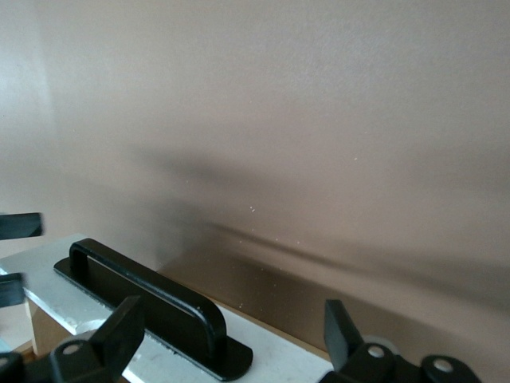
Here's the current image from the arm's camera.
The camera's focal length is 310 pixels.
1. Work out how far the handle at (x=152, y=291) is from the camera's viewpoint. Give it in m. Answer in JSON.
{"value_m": 0.232}
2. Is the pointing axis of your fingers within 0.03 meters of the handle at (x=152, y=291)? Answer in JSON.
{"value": false}
